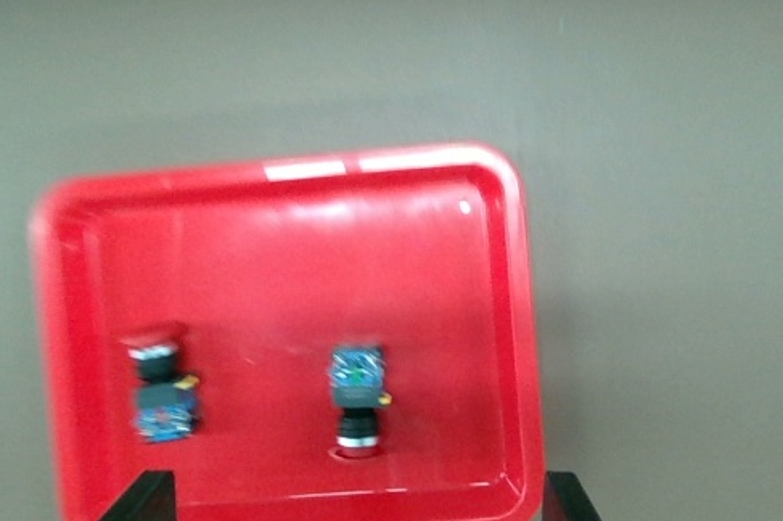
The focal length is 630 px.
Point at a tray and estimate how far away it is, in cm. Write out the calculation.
Pixel: (283, 275)
Edges: (48, 378), (534, 333)
Size in pixels = sqrt((534 - 48)^2 + (378 - 333)^2) = 488 px
Actual size: about 33.2 cm
Depth = focal length * actual size / size in pixels = 630 * 33.2 / 488 = 42.9 cm
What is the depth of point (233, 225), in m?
0.448
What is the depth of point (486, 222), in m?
0.441
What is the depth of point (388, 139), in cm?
44.4
